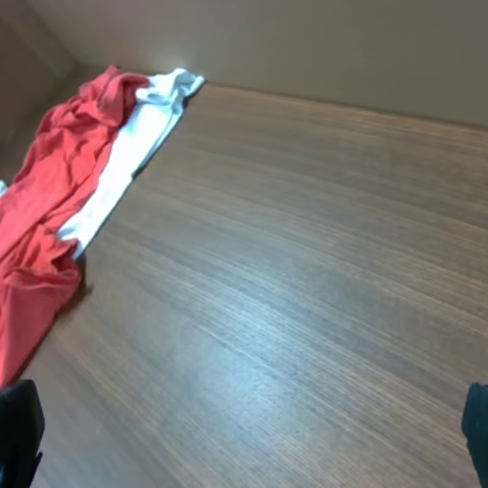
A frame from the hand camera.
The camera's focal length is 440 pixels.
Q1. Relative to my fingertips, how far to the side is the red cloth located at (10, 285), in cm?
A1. 26.6 to the left

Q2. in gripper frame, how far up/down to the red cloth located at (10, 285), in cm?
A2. 15.8 down

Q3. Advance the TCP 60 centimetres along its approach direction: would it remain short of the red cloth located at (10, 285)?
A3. No

